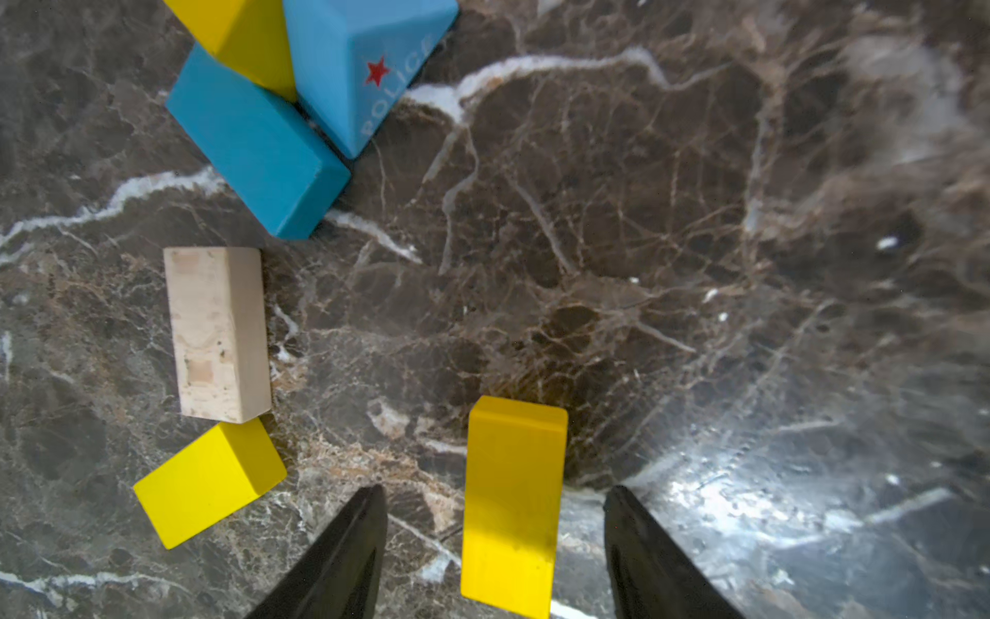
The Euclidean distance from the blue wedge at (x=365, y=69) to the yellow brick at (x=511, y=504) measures 11.7 cm.
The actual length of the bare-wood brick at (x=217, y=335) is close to 5.9 cm.
